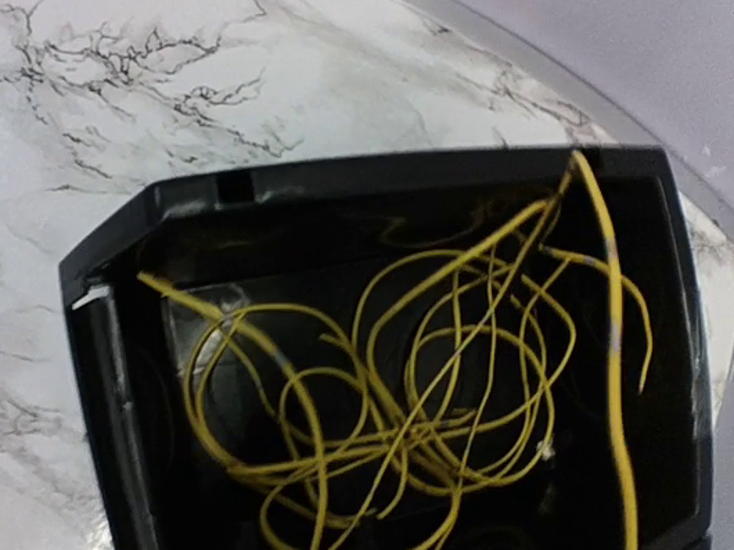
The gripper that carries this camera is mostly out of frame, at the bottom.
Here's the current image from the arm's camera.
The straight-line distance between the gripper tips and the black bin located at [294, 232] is 0.07 metres.
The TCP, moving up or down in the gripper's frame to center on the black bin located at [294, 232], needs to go 0.05 metres up.
